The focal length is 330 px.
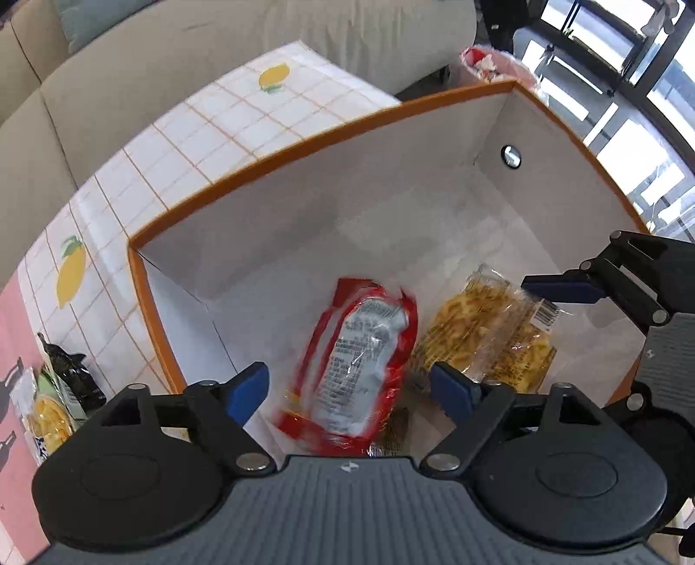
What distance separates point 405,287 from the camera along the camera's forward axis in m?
0.252

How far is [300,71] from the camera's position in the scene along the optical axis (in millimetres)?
341

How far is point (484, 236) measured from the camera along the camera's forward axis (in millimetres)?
270

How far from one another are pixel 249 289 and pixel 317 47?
0.461 meters

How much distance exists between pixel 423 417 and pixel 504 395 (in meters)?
0.144

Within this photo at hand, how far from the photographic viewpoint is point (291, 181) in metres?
0.174

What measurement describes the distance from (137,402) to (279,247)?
0.564 ft

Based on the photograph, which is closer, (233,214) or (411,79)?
(233,214)

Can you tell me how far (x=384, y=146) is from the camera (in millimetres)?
192

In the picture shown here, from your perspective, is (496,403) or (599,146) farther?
(599,146)

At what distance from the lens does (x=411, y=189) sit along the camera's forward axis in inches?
10.51

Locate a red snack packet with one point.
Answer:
(352, 370)

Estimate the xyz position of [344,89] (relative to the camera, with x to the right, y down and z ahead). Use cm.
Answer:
(-0.7, -23.9, 33.2)

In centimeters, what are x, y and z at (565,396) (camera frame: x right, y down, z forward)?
(6.5, 3.2, 7.7)

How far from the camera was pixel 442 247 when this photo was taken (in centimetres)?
26.4

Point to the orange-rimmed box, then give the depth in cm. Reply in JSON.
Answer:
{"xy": [269, 163], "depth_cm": 15.2}

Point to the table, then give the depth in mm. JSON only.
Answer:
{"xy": [209, 131], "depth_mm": 304}

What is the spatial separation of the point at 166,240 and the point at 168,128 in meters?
0.260

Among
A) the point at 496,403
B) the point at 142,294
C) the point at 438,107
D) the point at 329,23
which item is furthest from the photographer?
the point at 329,23

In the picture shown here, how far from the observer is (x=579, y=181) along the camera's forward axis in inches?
7.68
